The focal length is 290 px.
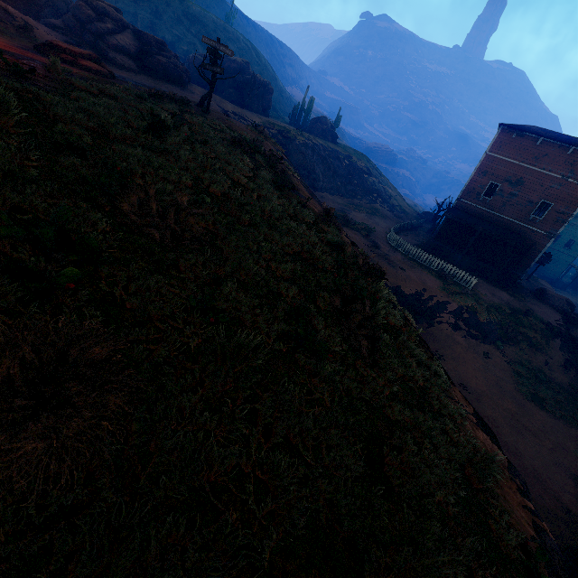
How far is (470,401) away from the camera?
13836mm

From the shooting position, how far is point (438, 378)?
19.5ft

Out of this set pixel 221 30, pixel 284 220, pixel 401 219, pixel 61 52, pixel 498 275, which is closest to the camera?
pixel 284 220

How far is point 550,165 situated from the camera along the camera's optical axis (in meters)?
22.5

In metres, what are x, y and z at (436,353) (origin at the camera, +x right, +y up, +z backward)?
(8.45, -3.70, -16.55)

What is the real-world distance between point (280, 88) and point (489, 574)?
77.6 m

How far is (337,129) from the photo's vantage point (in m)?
76.6

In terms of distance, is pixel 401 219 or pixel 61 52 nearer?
pixel 61 52

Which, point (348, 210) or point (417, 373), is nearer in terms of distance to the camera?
point (417, 373)

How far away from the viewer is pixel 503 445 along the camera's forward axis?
12.0m

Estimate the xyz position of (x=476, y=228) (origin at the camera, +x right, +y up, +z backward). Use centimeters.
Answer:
(1585, 508, -2444)

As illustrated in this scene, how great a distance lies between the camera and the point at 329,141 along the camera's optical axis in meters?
45.0

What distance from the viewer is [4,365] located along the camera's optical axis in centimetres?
165

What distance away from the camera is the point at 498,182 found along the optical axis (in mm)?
24500

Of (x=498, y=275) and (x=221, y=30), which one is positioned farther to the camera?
(x=221, y=30)

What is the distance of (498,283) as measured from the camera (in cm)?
2516

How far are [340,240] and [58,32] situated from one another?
92.9 feet

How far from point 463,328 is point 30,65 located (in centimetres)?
2359

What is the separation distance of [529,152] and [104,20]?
35205mm

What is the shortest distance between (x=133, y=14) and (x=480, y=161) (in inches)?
2211

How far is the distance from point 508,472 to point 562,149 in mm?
27705

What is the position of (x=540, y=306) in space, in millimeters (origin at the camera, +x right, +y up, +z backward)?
(20480, -1434, -23531)

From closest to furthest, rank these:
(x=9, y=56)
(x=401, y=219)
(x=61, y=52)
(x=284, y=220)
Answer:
(x=284, y=220), (x=9, y=56), (x=61, y=52), (x=401, y=219)
